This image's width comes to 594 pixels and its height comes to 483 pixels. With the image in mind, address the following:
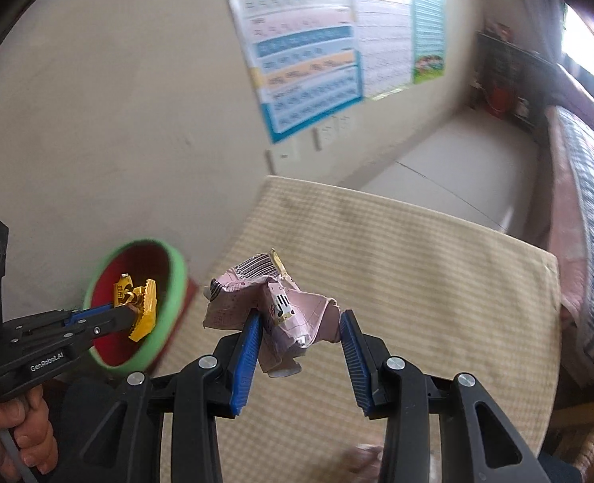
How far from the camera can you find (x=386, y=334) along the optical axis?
0.250 metres

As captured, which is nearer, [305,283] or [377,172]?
[305,283]

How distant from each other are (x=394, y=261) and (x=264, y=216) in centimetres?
21.0

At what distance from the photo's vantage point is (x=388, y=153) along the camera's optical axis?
40.57 inches

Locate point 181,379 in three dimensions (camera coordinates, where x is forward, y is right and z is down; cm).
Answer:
(6.1, -3.6, 4.2)

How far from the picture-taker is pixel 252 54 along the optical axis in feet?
1.404

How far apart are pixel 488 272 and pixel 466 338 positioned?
105 mm

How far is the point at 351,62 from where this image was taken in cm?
60.4

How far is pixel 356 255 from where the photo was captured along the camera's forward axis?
12.51 inches

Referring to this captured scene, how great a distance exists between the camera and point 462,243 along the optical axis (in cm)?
29.6

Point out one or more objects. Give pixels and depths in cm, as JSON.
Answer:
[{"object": "chart poster", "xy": [308, 68], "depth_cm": 53.9}, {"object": "crumpled pink wrapper", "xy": [268, 307], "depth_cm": 10.8}]

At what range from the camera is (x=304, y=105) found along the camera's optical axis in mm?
610

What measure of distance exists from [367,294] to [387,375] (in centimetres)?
22.6

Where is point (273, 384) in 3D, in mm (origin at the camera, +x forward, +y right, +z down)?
(238, -27, 158)

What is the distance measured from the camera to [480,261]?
0.274m

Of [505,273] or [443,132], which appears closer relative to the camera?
[505,273]

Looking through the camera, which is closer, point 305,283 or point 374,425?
point 374,425

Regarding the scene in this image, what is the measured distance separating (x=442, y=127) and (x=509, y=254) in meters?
1.396
